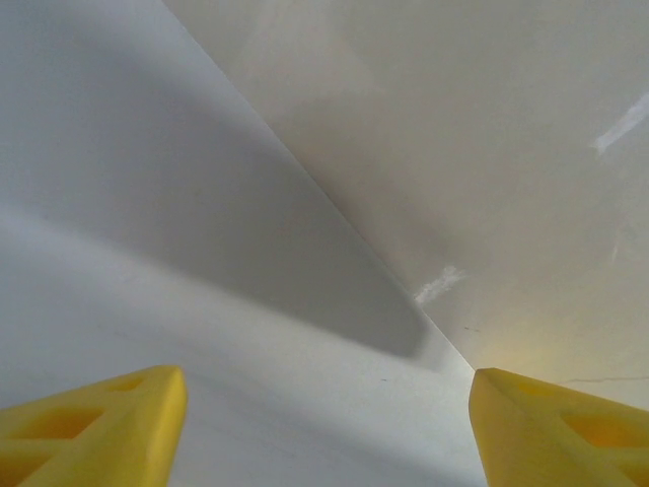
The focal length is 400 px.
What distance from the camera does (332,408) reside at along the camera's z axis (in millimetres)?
117

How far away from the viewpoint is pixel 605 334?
0.083m

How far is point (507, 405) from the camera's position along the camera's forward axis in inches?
3.00

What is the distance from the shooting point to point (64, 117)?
0.284ft

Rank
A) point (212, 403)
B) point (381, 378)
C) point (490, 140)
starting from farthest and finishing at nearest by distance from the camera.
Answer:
point (212, 403) → point (381, 378) → point (490, 140)

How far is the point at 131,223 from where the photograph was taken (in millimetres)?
98

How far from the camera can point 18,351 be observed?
0.466 ft

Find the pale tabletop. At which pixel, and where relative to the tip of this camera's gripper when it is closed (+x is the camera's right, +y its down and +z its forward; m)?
(507, 122), offset (0.030, -0.054, -0.027)

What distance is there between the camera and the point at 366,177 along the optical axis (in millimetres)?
78

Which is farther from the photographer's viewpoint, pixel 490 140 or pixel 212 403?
pixel 212 403

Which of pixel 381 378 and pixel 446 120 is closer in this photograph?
pixel 446 120

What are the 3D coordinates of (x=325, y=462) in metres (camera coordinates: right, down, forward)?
(0.001, 0.073, 0.132)

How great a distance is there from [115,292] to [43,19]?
0.223 feet

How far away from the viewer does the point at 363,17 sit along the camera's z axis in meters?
0.064

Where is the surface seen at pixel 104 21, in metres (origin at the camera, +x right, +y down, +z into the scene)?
(-0.041, -0.041, 0.074)

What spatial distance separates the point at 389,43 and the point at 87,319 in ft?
0.381

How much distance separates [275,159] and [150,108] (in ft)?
0.091
